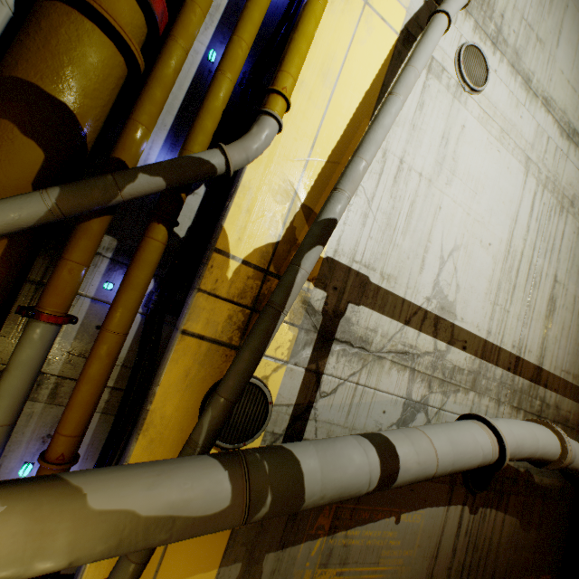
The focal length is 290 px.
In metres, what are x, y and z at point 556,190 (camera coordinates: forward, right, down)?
(6.20, 5.72, -2.12)

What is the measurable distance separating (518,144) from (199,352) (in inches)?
271

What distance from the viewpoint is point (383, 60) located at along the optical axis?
4.15 metres

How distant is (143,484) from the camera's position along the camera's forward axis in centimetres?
188

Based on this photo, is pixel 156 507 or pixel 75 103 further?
pixel 75 103

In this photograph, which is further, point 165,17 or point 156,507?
point 165,17

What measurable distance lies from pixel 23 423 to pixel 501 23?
30.7 ft

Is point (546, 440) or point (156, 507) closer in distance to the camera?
point (156, 507)

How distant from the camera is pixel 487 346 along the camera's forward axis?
5203mm

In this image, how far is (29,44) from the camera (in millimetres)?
2305

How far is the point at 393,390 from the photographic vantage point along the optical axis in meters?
4.27

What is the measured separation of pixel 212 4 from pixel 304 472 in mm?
5250

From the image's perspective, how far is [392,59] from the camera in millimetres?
4219

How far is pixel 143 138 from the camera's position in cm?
293

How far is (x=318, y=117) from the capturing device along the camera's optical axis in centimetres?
371

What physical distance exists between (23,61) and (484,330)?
6.77 metres

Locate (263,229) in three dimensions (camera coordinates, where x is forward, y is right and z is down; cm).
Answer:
(340, -30, -71)

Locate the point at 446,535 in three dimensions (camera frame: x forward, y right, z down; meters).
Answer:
(4.77, 2.59, 4.05)

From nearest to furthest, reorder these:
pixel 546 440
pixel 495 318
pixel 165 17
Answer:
pixel 165 17, pixel 546 440, pixel 495 318

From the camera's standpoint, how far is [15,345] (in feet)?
9.20

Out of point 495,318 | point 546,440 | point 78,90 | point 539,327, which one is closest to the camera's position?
point 78,90

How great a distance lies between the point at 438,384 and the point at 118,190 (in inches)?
198

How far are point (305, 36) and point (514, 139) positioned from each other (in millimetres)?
4750
